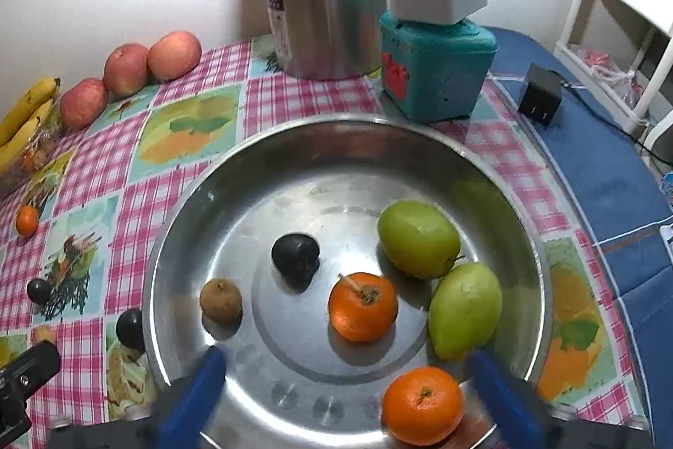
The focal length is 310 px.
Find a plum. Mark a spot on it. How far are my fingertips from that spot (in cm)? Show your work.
Where the fingertips would meet: at (350, 347), depth ≈ 12.9 cm
Plum: at (295, 254), depth ≈ 17.1 cm
Ahead = object depth − fingertip depth = 17.1 − 12.9 = 4.2 cm
Right of the fingertips ≈ -3.0 cm
Down from the fingertips ≈ -4.1 cm
Distance = √(ahead² + right² + down²) = √(4.2² + (-3.0)² + (-4.1)²) = 6.6 cm
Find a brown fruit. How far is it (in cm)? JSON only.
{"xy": [221, 301], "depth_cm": 16.1}
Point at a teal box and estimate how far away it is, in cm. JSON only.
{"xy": [435, 61], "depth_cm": 18.3}
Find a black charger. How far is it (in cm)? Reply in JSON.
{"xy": [541, 94], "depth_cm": 22.5}
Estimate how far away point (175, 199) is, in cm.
22.0
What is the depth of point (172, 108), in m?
0.274
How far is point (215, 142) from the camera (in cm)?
24.3
